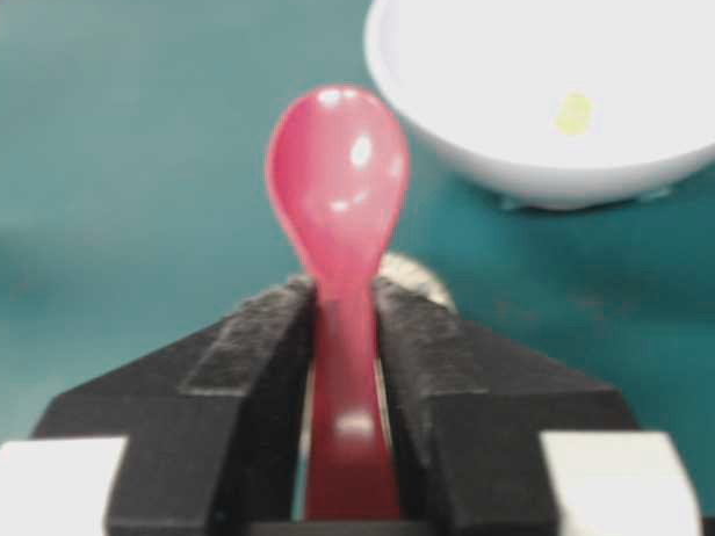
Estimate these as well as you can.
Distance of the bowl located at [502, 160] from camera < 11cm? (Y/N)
N
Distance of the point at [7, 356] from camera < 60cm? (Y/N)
Y
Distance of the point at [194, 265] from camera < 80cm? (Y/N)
Y
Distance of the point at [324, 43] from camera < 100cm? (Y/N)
Y
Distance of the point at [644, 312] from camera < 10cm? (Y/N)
N
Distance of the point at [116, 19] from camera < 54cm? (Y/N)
Y
